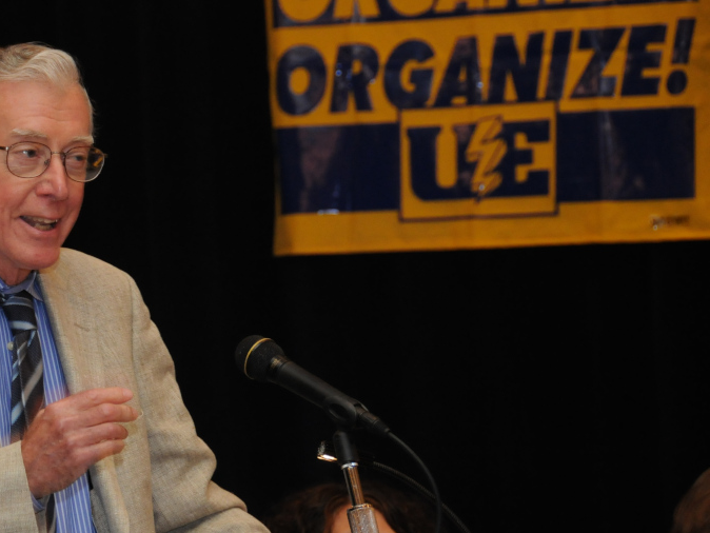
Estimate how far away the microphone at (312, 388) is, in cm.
460.1
